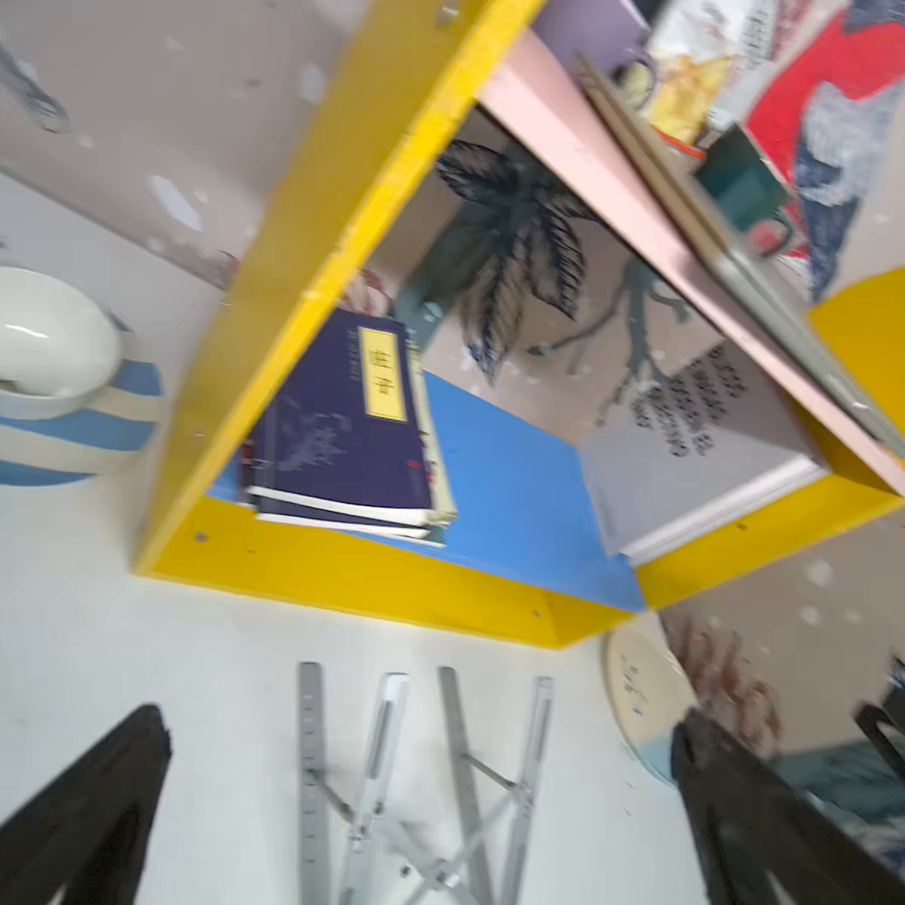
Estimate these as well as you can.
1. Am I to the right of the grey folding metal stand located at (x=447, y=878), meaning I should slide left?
No
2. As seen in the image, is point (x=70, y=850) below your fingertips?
Yes.
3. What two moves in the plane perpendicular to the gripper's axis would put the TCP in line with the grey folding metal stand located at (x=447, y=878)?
Move the gripper 1.6 centimeters to the right and 34.6 centimeters down.
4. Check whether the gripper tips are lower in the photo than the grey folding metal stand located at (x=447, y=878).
No.
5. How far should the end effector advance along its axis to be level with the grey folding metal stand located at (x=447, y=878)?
13.5 centimeters along the approach axis.
